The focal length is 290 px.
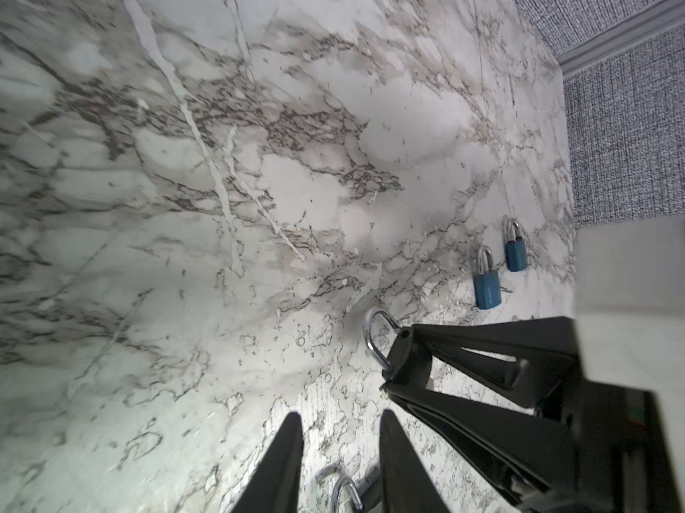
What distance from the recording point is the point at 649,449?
0.099 meters

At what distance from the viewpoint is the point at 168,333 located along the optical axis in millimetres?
129

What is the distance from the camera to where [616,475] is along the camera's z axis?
9.8 centimetres

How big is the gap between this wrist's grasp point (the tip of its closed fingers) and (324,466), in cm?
10.6

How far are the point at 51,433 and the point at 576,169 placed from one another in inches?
34.15

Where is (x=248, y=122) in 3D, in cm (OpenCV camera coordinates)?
(-5.3, -7.0, 16.2)

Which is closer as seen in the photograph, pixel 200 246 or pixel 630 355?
pixel 630 355

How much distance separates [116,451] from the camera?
0.373 ft

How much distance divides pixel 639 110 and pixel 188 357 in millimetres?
853

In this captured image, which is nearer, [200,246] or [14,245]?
[14,245]

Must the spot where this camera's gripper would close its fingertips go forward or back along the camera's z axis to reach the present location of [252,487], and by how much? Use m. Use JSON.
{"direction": "back", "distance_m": 0.033}

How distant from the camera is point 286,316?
0.167 meters

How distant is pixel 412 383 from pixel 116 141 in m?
0.180

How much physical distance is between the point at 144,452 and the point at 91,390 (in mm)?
33

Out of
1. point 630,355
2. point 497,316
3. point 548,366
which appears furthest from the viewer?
point 497,316

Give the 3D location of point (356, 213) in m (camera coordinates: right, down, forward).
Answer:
(0.010, -0.029, 0.209)

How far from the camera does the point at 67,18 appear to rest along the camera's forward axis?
11.7 cm

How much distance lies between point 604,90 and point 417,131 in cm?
63.6

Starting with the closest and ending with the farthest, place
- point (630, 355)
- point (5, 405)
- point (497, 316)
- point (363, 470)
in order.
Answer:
point (630, 355) < point (5, 405) < point (363, 470) < point (497, 316)

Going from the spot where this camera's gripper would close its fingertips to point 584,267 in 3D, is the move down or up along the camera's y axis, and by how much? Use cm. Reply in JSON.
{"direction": "up", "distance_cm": 5.0}

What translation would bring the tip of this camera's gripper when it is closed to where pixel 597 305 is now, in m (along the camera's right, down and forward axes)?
(0.061, -0.042, -0.026)

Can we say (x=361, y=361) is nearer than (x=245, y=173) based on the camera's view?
No

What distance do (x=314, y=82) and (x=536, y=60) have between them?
0.516 meters

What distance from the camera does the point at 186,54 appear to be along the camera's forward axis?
0.473 ft

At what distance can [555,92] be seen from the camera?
567 millimetres

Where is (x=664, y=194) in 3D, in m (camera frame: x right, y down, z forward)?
(0.608, -0.111, 0.552)

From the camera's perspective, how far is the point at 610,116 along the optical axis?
61.1cm
